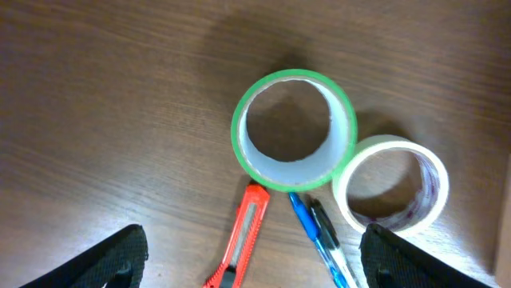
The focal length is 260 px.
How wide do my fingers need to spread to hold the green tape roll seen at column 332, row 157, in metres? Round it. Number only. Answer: 0.09
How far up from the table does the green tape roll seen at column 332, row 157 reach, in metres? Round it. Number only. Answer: 0.05
